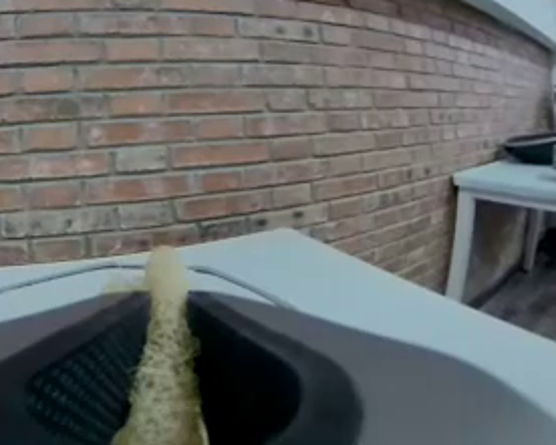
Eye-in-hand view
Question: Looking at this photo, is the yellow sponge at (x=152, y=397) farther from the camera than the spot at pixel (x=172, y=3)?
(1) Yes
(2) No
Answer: (2)

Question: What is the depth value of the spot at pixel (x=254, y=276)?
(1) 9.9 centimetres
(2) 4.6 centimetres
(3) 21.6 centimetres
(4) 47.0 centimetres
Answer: (4)

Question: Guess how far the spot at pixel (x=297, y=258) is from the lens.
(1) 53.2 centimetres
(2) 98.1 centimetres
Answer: (1)

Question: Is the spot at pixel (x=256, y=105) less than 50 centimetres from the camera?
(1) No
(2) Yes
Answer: (1)

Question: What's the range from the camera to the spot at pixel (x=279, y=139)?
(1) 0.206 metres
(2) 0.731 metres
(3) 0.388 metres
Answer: (2)

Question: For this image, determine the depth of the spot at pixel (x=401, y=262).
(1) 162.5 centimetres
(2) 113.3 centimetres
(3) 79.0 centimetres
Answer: (2)

